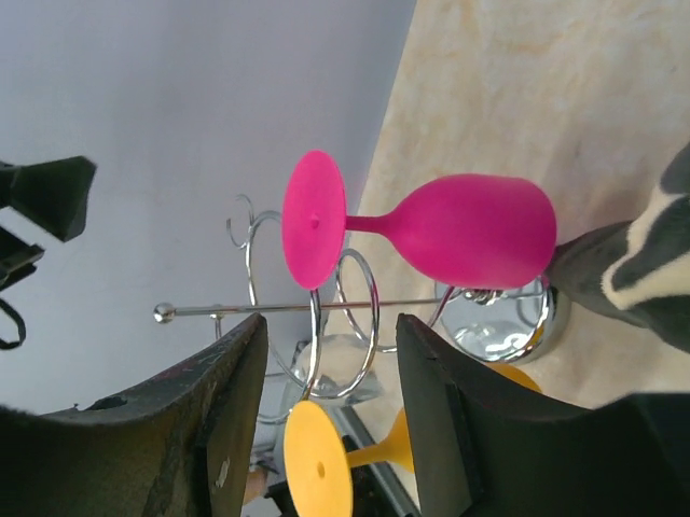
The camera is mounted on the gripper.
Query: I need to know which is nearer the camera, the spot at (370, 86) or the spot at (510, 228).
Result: the spot at (510, 228)
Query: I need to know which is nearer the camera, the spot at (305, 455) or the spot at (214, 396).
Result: the spot at (214, 396)
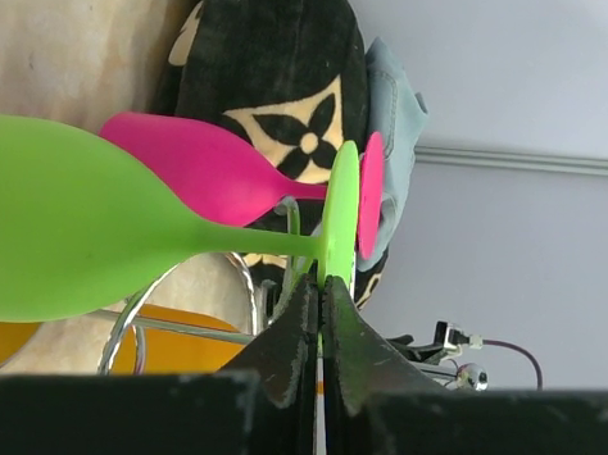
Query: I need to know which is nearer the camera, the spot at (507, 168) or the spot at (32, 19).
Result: the spot at (32, 19)
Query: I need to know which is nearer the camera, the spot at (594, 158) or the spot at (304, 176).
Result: the spot at (304, 176)
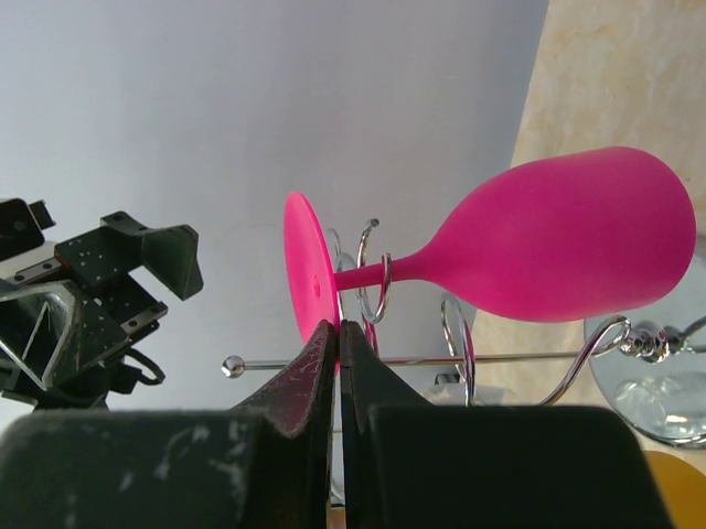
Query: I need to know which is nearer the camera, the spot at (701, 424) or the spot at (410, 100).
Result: the spot at (701, 424)
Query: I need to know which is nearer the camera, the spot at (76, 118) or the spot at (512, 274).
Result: the spot at (512, 274)
